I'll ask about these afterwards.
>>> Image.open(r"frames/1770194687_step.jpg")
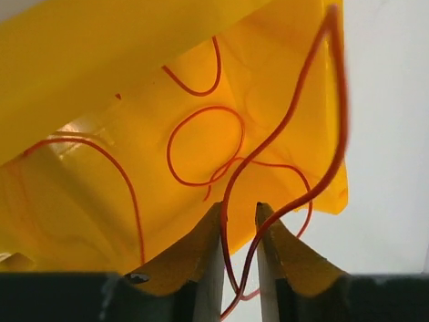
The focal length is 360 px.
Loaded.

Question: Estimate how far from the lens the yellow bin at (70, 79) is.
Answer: Depth: 7.7 centimetres.

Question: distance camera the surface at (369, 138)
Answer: The depth is 32.2 centimetres.

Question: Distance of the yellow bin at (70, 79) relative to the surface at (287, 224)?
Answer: Straight line: 28.2 centimetres.

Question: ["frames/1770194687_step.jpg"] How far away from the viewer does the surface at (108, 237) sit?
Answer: It's 20.4 centimetres away.

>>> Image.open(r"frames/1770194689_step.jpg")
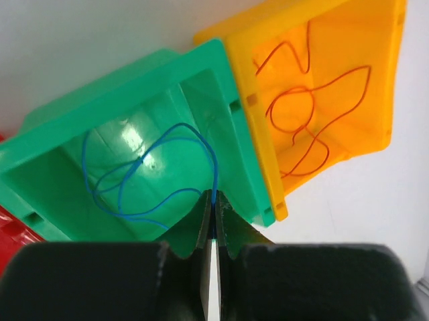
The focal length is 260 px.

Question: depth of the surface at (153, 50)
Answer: It's 18.0 centimetres away.

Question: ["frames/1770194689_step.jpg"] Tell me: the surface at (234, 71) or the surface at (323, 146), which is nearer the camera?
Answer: I'd say the surface at (234, 71).

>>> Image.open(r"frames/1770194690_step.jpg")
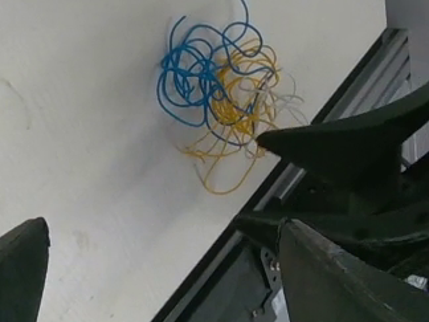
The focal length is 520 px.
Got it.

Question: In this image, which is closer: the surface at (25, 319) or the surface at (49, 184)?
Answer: Going with the surface at (25, 319).

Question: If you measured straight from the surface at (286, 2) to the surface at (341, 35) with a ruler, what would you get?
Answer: Best guess: 12.3 centimetres.

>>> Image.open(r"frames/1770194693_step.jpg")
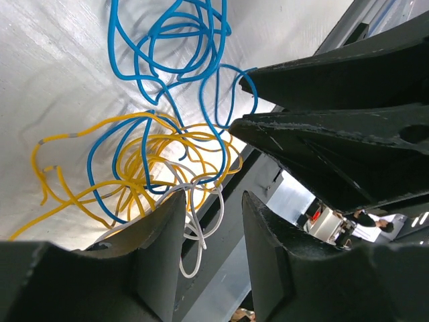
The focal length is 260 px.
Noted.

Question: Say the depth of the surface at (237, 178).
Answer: Maybe 29.0 centimetres.

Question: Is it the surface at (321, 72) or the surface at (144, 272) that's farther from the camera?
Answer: The surface at (321, 72) is the more distant one.

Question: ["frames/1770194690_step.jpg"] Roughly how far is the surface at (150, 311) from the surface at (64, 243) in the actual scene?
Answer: I get 12.1 centimetres.

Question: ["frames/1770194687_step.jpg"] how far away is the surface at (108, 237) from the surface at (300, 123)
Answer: About 12.4 centimetres, straight-line.

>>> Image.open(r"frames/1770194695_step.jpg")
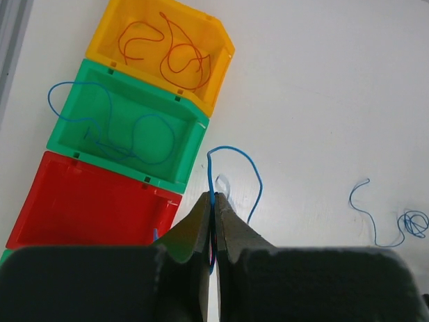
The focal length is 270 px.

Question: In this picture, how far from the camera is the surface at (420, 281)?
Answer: Estimated at 52.7 centimetres.

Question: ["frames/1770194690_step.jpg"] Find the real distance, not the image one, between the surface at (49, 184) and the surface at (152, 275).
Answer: It comes to 13.6 centimetres.

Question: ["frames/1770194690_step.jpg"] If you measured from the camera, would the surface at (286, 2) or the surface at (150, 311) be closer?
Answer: The surface at (150, 311).

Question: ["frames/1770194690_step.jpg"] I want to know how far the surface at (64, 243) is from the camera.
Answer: It's 33.6 centimetres away.

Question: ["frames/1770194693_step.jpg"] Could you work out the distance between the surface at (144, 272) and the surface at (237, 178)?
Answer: About 23.1 centimetres.

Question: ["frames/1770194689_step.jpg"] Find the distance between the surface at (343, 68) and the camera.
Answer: 20.5 centimetres.

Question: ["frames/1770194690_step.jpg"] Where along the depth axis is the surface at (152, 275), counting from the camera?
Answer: Maybe 41.7 centimetres.

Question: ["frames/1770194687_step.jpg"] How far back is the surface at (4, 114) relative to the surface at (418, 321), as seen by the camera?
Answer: About 4.6 centimetres.

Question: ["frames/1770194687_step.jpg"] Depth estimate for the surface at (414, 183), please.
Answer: Close to 46.2 centimetres.

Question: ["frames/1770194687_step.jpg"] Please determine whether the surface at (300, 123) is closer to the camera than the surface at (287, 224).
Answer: yes

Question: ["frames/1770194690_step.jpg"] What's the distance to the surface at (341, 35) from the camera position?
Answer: 59.1 centimetres from the camera.

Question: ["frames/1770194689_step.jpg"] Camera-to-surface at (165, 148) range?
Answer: Somewhere near 22.0 centimetres.

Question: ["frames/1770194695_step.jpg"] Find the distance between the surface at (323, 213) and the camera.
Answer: Around 48.7 centimetres.

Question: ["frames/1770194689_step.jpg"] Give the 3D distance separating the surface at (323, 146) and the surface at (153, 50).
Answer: approx 18.3 centimetres

